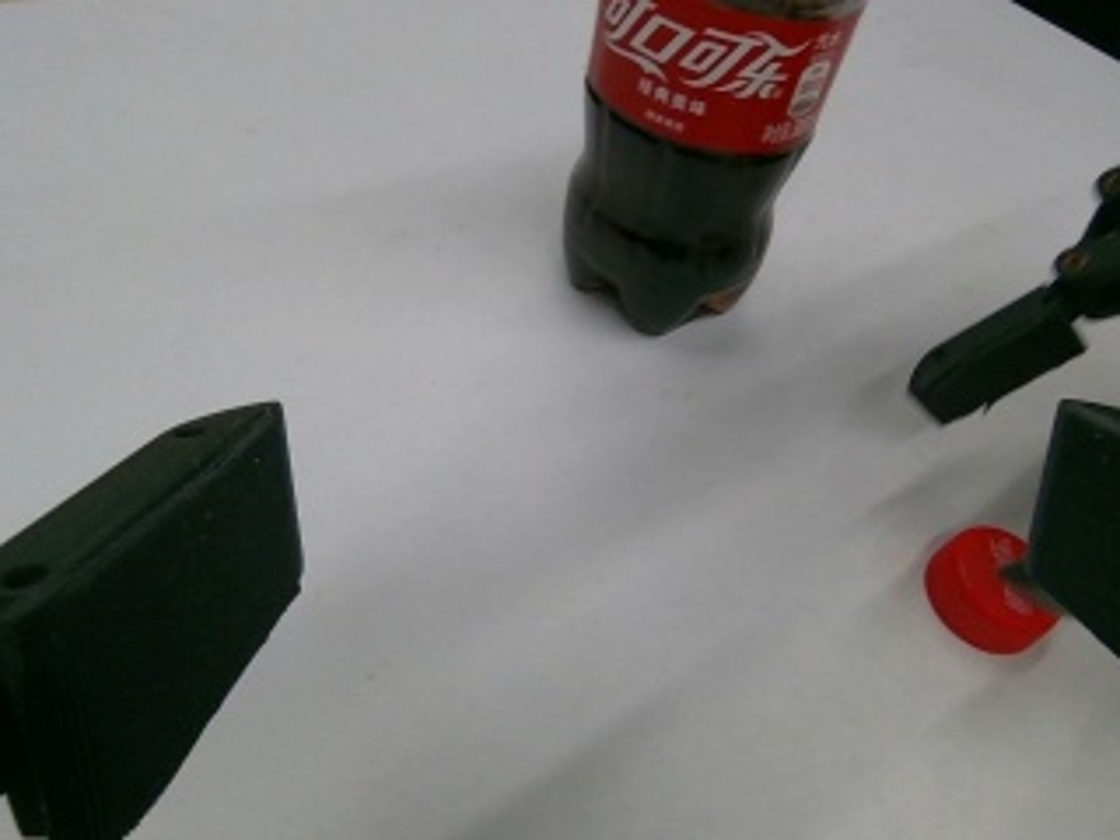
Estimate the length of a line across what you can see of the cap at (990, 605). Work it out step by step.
Actual size ≈ 3.0 cm
Opposite edges: (960, 535), (1011, 654)
Apparent size = sqrt((1011 - 960)^2 + (654 - 535)^2) = 129 px
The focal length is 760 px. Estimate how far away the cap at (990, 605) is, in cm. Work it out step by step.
Distance = focal length * actual size / apparent size = 760 * 3.0 / 129 = 17.7 cm
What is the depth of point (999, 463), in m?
0.223
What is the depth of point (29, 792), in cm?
5.5
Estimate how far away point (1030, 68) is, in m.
0.421
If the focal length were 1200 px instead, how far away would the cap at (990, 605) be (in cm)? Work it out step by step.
Distance = focal length * actual size / apparent size = 1200 * 3.0 / 129 = 27.9 cm
